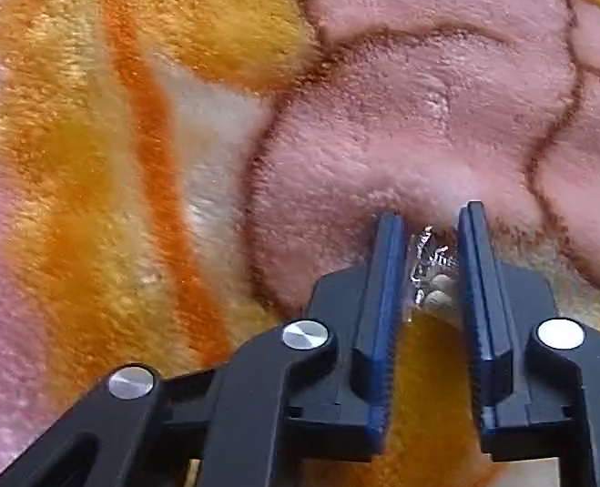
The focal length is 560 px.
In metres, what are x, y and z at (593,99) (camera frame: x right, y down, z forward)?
(0.099, -0.046, 0.168)

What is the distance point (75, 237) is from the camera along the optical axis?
10.3 cm

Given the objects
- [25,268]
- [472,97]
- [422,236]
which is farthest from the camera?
[472,97]

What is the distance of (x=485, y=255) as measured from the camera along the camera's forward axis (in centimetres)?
10.0

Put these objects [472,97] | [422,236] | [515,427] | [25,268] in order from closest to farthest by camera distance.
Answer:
[515,427] < [25,268] < [422,236] < [472,97]

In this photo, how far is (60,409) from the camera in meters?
0.092

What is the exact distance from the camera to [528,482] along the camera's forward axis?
113mm

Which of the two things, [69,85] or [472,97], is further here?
[472,97]

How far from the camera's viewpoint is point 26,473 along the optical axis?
0.063 meters

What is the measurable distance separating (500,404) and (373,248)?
4.5 cm

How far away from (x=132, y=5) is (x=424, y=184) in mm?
83

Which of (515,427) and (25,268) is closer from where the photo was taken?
(515,427)

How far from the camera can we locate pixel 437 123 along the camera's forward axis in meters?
0.141

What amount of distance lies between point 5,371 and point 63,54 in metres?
0.068

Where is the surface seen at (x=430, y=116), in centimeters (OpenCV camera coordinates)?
(3.4, -3.3, 14.1)

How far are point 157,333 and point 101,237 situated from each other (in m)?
0.021

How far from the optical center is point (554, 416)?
0.070 metres

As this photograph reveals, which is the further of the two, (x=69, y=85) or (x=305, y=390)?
(x=69, y=85)

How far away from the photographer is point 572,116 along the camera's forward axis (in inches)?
6.30

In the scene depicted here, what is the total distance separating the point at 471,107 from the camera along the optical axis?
0.481 ft

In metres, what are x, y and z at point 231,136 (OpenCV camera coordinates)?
(-0.015, -0.023, 0.121)

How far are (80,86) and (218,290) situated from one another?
0.052 metres
